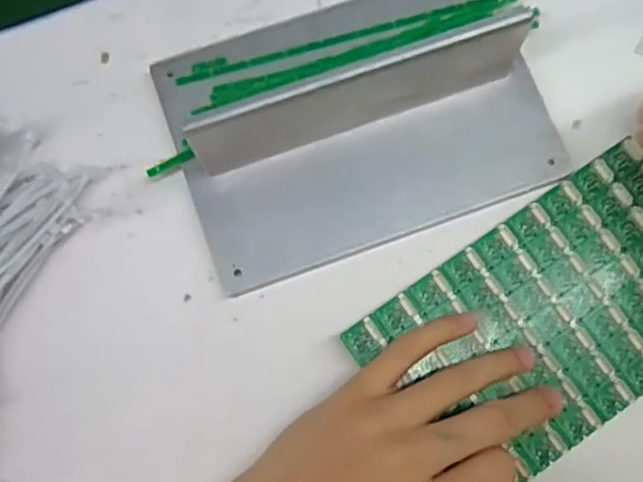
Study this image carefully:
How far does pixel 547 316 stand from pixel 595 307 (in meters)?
0.026

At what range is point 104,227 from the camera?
0.341m

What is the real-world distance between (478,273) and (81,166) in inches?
8.67

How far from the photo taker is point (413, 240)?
1.097 feet

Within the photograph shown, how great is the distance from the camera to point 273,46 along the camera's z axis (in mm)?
360

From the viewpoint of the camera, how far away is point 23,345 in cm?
32.8

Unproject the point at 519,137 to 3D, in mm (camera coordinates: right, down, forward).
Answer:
(109, -56, 339)

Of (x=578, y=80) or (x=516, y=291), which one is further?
(x=578, y=80)

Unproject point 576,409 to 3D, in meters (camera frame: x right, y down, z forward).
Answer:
(0.127, 0.084, 0.298)

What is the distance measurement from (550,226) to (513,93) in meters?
0.079

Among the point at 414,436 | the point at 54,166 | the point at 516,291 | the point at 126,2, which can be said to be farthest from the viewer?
the point at 126,2

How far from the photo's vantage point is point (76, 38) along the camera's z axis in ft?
1.222

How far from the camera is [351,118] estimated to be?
33.6 cm

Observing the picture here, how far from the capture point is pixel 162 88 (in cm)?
35.8

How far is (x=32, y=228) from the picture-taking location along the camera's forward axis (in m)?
0.333

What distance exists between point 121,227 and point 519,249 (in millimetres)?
212

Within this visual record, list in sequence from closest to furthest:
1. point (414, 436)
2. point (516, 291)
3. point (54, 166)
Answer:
1. point (414, 436)
2. point (516, 291)
3. point (54, 166)

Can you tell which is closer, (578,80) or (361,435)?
(361,435)

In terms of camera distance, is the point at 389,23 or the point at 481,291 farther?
the point at 389,23

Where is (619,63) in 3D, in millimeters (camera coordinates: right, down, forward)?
(176, -104, 364)

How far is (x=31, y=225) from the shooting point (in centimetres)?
33.3

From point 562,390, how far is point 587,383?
1.4 cm

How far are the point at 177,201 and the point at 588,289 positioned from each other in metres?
0.223
